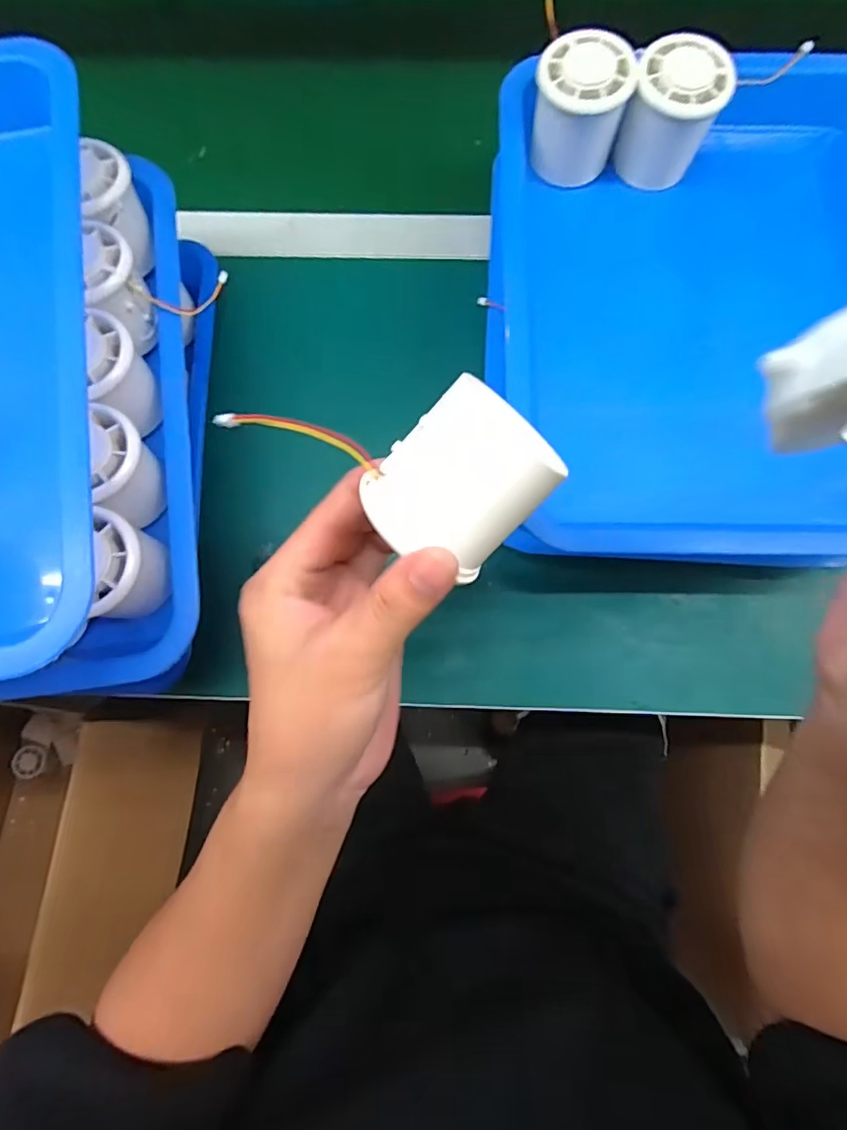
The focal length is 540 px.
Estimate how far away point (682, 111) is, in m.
0.310
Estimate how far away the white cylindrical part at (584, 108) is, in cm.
33.5
